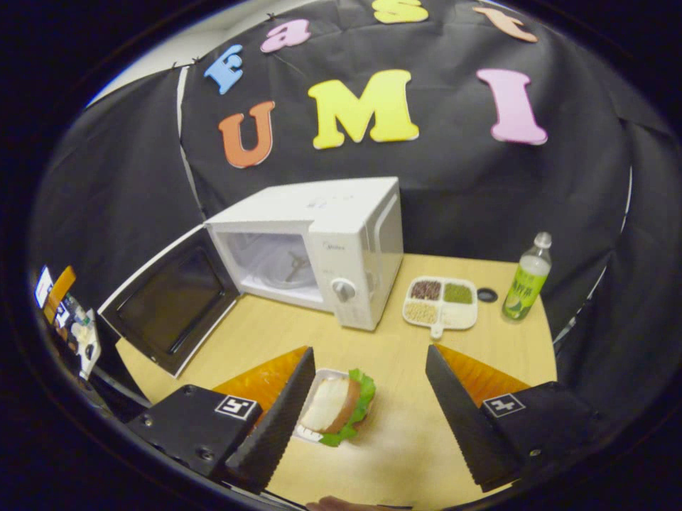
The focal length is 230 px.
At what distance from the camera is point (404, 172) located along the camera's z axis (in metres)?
0.59

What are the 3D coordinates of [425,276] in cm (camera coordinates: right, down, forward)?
(20.9, 5.9, 53.0)

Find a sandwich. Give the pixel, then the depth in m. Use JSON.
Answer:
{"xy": [335, 408], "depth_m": 0.187}

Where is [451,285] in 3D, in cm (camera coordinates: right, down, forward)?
(25.4, 7.9, 47.4)

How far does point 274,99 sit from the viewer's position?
23.31 inches

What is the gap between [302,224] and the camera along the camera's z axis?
1.187ft

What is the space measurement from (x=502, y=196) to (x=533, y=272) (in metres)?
0.34

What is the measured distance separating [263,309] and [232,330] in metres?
0.10

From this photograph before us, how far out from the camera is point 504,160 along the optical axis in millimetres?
426

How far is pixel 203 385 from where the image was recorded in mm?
332

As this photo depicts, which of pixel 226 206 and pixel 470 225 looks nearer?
pixel 470 225

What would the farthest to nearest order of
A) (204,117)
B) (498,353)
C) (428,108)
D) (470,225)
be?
(204,117), (470,225), (428,108), (498,353)

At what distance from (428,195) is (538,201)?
1.101ft

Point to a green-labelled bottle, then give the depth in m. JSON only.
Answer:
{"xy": [527, 280], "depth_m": 0.274}

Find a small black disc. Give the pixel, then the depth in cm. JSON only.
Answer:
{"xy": [486, 294], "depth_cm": 42.4}

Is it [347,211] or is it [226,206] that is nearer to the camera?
[347,211]

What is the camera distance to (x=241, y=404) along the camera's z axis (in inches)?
2.47

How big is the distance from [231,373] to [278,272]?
32.1 cm

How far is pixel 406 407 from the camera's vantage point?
10.19 inches

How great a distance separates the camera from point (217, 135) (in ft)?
2.42
